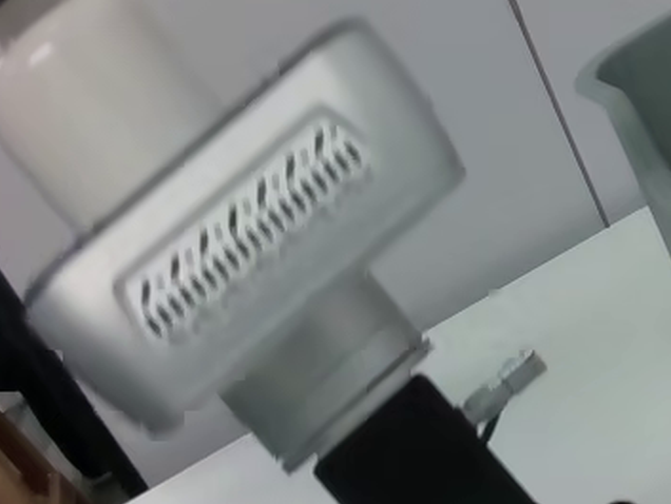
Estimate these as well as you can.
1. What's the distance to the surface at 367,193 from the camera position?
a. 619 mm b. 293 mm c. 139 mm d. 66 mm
b
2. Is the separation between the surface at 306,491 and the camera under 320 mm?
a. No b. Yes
a
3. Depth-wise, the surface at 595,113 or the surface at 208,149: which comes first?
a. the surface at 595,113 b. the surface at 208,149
b
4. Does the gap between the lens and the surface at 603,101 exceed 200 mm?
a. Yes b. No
a
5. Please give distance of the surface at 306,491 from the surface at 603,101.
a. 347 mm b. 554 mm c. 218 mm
a
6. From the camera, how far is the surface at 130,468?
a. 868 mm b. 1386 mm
a
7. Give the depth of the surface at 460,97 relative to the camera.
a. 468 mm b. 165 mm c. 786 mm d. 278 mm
c
